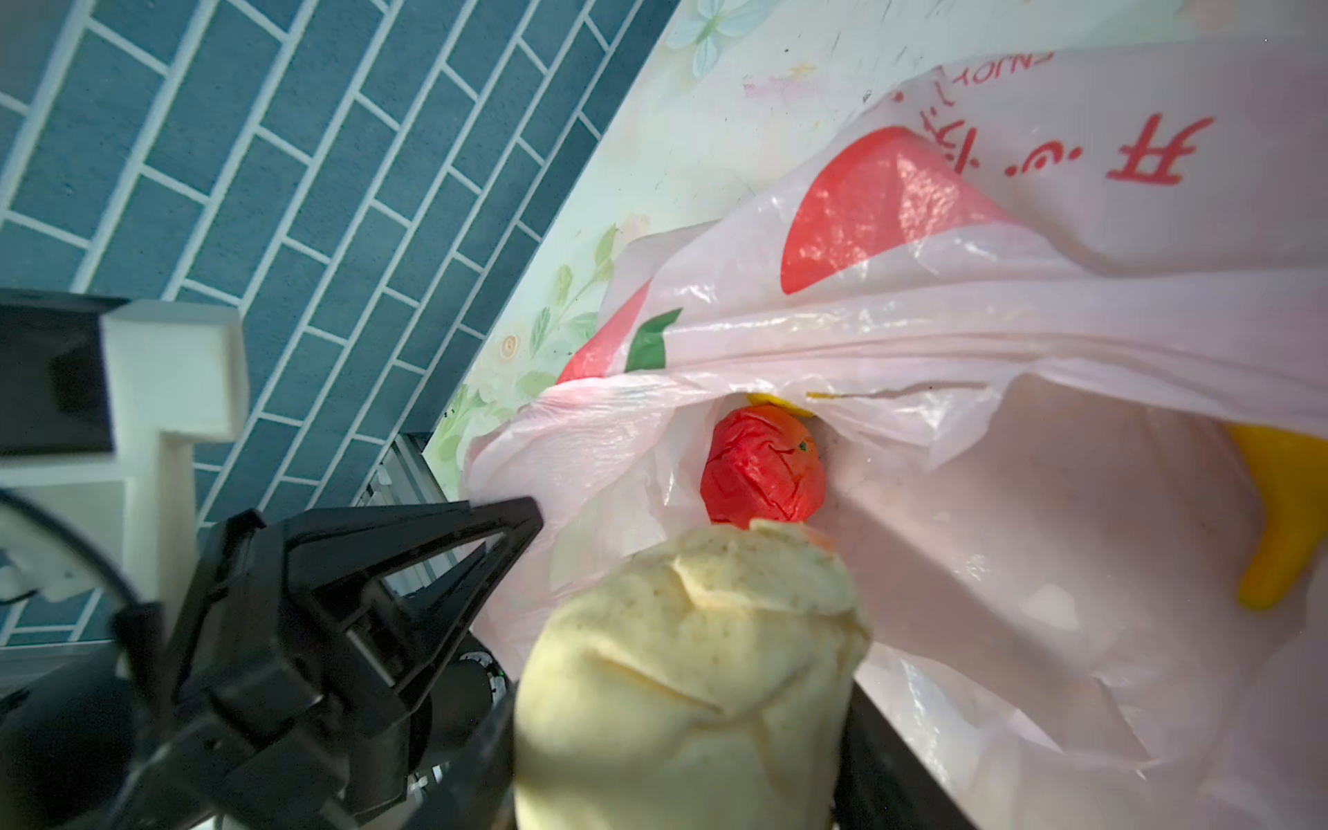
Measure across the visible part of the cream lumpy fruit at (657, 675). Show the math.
Actual size ≈ 5.6 cm
Edges: (523, 675), (853, 675)
Size in the image = 853 − 523 = 330 px
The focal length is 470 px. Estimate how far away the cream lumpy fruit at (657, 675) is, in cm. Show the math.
Depth = focal length × actual size / size in the image = 470 × 5.6 / 330 = 8.0 cm
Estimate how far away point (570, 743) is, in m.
0.07
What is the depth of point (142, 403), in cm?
10.1
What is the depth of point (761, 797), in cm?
7.0
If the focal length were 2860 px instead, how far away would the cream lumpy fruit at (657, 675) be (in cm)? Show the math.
Depth = focal length × actual size / size in the image = 2860 × 5.6 / 330 = 48.5 cm
